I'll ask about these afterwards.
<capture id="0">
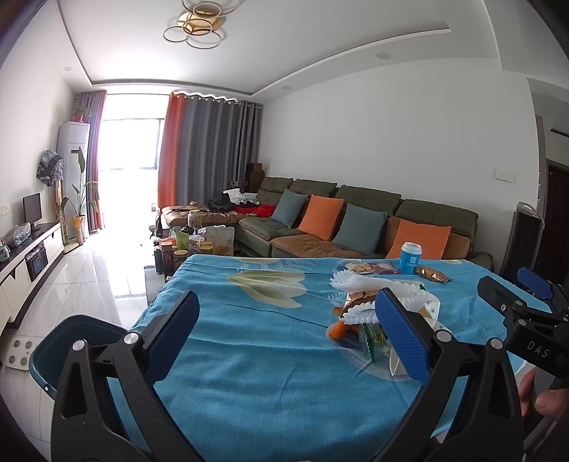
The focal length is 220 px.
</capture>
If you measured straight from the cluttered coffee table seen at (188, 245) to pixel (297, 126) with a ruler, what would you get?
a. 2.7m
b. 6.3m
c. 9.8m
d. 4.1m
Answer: a. 2.7m
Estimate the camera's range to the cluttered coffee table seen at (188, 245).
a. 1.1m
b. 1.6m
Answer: a. 1.1m
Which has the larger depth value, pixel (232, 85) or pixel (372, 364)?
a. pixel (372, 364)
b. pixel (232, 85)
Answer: b. pixel (232, 85)
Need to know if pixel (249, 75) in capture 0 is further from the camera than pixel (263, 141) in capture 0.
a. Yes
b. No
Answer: b. No
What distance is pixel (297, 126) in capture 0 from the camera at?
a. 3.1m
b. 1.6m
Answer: a. 3.1m
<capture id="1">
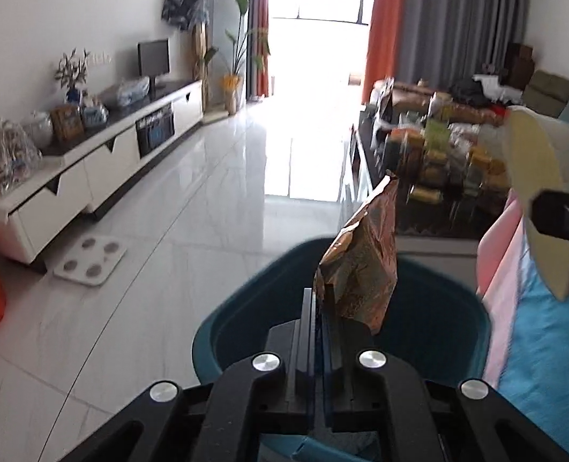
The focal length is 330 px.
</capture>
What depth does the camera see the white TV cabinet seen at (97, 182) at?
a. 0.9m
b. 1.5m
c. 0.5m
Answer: b. 1.5m
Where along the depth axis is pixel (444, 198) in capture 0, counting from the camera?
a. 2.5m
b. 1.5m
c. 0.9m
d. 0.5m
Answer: b. 1.5m
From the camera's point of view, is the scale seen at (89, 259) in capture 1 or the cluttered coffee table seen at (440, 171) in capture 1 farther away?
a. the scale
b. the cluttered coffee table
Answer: a. the scale
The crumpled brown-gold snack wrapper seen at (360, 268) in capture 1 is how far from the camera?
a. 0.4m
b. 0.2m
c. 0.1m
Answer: c. 0.1m
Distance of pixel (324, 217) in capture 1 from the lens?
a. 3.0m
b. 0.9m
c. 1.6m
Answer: c. 1.6m
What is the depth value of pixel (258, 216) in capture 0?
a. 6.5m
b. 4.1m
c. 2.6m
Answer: c. 2.6m
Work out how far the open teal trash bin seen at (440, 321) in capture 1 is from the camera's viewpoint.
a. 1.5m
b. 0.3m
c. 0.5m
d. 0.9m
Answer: b. 0.3m
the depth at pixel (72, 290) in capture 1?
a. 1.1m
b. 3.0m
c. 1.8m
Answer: a. 1.1m
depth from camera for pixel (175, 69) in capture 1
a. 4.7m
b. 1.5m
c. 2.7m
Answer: c. 2.7m
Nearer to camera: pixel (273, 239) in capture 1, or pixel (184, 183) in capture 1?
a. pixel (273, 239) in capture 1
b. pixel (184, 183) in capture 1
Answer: a. pixel (273, 239) in capture 1
